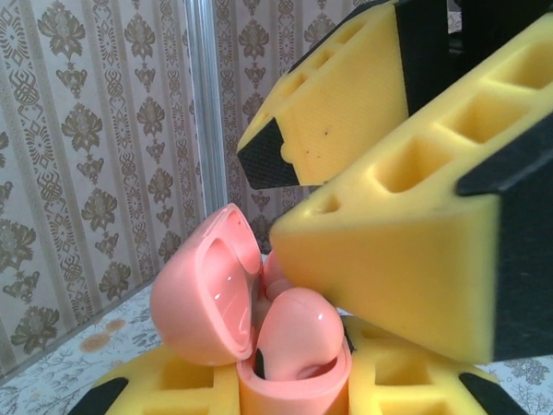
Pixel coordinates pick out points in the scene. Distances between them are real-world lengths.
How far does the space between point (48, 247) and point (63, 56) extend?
0.904 ft

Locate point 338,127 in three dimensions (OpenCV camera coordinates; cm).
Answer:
(1.9, -2.5, 11.1)

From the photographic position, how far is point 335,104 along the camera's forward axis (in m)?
0.107

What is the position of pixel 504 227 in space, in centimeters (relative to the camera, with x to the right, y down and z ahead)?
(2.9, 0.2, 4.4)

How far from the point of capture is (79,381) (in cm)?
46.6

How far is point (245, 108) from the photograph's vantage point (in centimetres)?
75.5

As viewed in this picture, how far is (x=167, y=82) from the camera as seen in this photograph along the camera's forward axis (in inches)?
27.22

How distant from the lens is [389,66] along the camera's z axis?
106 millimetres

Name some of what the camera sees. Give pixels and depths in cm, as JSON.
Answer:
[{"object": "glossy pink earbud", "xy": [301, 331], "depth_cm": 5.9}, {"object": "lid", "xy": [205, 291], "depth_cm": 5.7}]

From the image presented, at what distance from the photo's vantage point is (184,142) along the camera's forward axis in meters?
0.761

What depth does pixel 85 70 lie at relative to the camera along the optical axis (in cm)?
54.3

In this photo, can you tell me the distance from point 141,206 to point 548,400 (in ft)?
2.212

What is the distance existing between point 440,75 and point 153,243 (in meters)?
0.688

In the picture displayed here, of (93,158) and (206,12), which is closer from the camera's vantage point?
(93,158)

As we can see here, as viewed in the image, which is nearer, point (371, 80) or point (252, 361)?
point (252, 361)

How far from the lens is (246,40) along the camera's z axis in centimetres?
70.4

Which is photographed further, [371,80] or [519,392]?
[519,392]
